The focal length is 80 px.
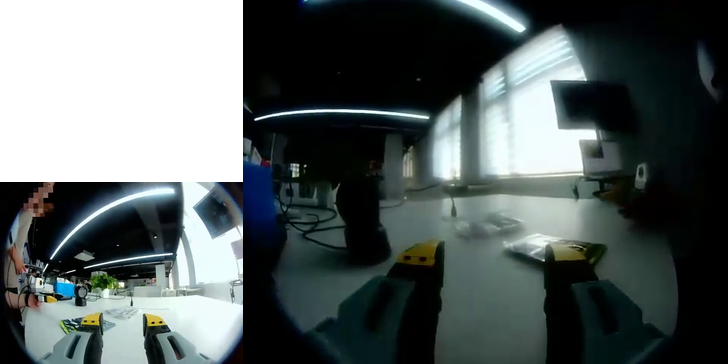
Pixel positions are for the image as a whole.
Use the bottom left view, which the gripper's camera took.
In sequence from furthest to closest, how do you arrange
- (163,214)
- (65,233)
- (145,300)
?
(65,233), (163,214), (145,300)

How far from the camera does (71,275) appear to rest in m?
5.401

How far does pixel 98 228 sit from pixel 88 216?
75.8 cm

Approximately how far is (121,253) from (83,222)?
8.246 feet

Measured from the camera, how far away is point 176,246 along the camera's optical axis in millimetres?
2988

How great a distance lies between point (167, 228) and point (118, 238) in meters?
1.817

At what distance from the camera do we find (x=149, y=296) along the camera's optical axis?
1.097m

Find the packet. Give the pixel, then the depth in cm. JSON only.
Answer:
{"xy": [73, 324], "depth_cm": 17.5}

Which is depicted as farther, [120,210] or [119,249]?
[119,249]

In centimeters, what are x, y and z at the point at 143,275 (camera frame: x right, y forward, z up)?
(114.1, 543.3, -1.9)

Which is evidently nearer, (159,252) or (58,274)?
(159,252)

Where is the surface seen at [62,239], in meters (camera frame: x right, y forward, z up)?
(-2.734, 2.354, 1.527)

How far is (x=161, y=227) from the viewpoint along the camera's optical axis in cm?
213.5

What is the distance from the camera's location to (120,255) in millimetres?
4116

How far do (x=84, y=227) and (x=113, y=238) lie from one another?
1192 millimetres

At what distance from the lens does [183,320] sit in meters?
0.213

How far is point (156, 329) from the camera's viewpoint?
0.063m

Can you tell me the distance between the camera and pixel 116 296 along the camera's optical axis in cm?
119.2
